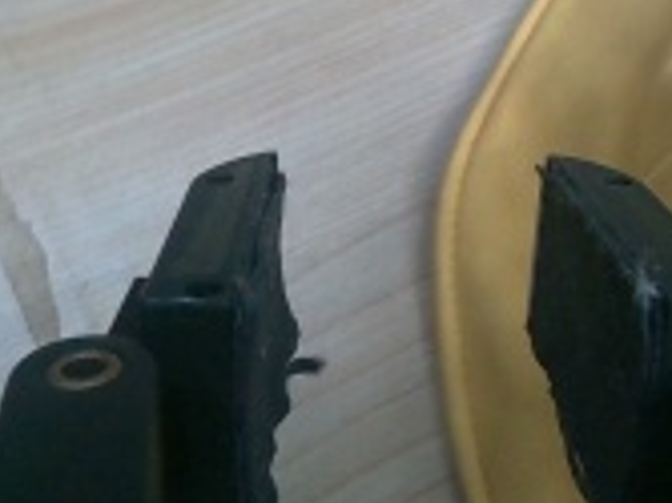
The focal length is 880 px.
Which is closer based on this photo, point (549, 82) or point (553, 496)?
point (553, 496)

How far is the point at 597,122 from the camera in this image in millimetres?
190

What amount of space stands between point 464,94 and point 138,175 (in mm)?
75

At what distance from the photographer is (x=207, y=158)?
0.628ft

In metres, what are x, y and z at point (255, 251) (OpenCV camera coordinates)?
(-0.008, 0.000, 0.088)

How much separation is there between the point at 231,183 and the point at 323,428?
81mm

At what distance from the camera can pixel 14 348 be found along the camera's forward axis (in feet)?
0.58

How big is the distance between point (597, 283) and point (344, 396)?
0.09 metres

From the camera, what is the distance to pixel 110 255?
183 mm

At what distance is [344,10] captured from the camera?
0.20m

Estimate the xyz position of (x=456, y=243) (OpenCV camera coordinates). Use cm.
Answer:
(2.5, -0.2, 18.1)

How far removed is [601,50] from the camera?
0.644ft

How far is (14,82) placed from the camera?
0.20 m

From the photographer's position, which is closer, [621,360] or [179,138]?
[621,360]

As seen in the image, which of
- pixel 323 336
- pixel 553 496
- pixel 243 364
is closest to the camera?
pixel 243 364

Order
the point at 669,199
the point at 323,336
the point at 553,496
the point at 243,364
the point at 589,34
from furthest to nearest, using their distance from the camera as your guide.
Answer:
the point at 589,34, the point at 323,336, the point at 553,496, the point at 669,199, the point at 243,364

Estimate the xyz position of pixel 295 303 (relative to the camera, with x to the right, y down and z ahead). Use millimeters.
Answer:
(-8, 10, 180)

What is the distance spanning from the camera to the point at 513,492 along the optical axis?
0.518 feet

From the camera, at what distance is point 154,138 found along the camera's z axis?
19.3 centimetres

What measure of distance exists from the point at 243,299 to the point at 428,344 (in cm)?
10.2

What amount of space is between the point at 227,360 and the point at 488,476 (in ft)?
0.31

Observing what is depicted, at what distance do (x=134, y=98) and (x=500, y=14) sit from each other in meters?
0.09

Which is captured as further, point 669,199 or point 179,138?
point 179,138
